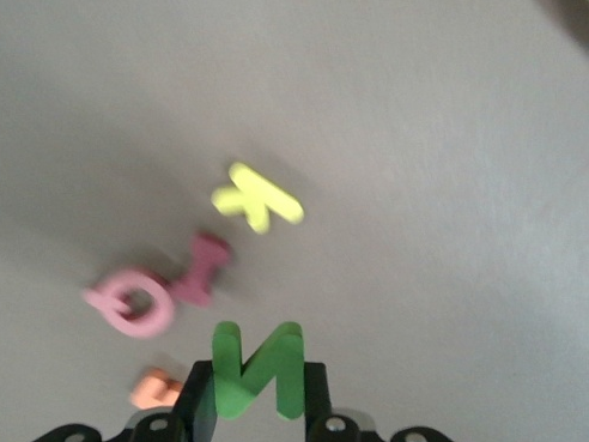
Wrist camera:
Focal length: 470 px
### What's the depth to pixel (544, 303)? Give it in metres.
0.228 m.

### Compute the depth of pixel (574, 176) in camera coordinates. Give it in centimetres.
20.8 cm.

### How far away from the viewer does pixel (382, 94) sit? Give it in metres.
0.194 m.

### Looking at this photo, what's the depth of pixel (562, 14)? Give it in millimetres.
187 mm.

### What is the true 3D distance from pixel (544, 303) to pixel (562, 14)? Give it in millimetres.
131 mm.

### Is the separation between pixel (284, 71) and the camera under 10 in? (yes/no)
Yes.

